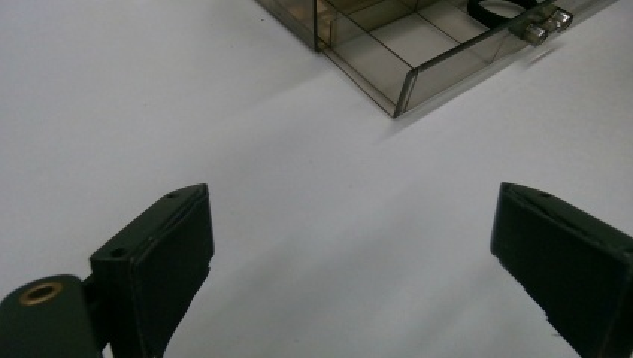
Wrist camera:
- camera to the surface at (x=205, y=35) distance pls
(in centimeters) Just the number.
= 21.3
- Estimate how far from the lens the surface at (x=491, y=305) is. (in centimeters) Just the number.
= 12.0
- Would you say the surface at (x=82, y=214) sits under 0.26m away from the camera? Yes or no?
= yes
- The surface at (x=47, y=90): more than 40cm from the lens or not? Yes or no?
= no
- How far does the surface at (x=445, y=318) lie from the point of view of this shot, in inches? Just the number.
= 4.6
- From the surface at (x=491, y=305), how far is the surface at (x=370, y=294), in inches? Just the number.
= 1.8
